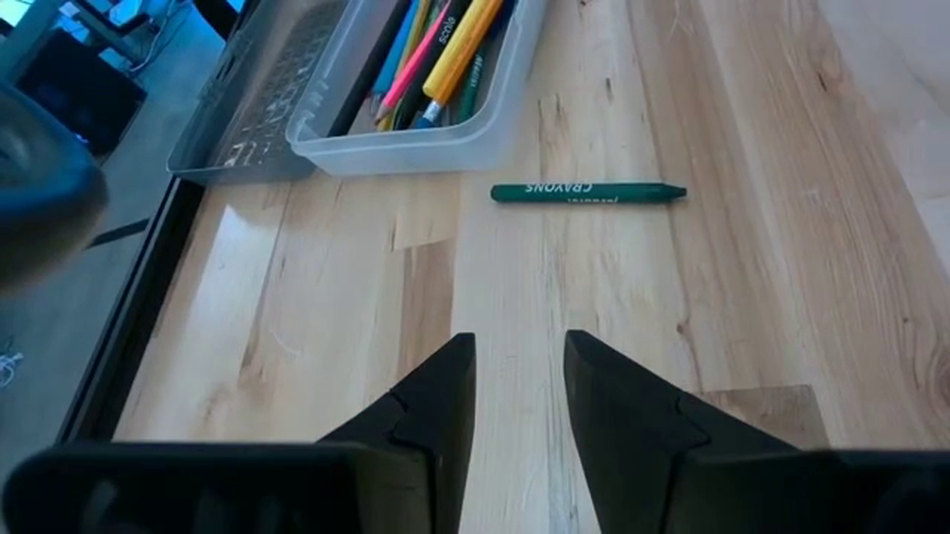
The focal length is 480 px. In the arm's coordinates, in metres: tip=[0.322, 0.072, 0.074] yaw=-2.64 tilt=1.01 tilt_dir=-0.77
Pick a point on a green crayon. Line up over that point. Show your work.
Green crayon: at (588, 193)
Going straight down, the gripper lands at: (604, 441)
Offset right in the image ~ 0.011 m, ignoring height (the point only appears left of the landing spot because of the viewpoint)
Offset up in the image ~ 0.103 m
Image right, in the arm's axes = (cos(yaw), sin(yaw)) = (cos(-2.64), sin(-2.64)) = (-0.877, -0.481)
Image up, in the arm's axes = (-sin(yaw), cos(yaw)) = (0.481, -0.877)
Move = offset right * image right + offset up * image up = 0.011 * (-0.877, -0.481) + 0.103 * (0.481, -0.877) = (0.040, -0.096) m
Goal = tip + move = (0.322, 0.072) + (0.040, -0.096) = (0.362, -0.024) m
Length of the move = sqrt(0.040**2 + (-0.096)**2) = 0.104 m
Lined up before moving (within 0.02 m)? 0.104 >= 0.02, so no
